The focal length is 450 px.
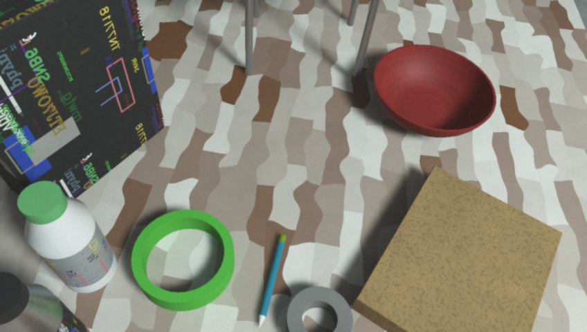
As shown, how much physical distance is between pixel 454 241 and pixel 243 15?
1.468 ft

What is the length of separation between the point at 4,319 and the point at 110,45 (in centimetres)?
23.8

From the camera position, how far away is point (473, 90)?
0.58 metres

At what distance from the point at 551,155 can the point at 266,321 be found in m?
0.41

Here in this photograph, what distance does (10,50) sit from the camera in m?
0.33

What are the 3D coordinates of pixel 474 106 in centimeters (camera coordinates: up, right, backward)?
(7.6, 23.1, -57.3)

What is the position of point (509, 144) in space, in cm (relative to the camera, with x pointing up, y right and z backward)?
(2.7, 27.3, -56.7)

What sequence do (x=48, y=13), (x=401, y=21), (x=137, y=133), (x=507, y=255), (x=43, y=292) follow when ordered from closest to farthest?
(x=43, y=292) < (x=48, y=13) < (x=507, y=255) < (x=137, y=133) < (x=401, y=21)

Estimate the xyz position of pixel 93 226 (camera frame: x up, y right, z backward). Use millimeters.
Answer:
(-50, -164, -369)

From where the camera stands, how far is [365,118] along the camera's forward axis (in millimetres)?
574

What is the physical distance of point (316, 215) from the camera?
19.07 inches

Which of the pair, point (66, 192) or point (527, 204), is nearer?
point (66, 192)

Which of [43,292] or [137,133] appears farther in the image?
[137,133]

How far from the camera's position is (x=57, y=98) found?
1.259 feet

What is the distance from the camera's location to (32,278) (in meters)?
0.42

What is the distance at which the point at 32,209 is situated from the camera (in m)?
0.32

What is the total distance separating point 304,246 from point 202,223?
4.21 inches

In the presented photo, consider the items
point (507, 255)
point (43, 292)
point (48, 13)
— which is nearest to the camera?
point (43, 292)

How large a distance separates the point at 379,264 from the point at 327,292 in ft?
0.19

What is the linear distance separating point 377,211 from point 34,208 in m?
0.33

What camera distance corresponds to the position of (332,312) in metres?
0.41

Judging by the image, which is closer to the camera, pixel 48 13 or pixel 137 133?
pixel 48 13

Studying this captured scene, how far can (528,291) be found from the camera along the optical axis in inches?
16.65
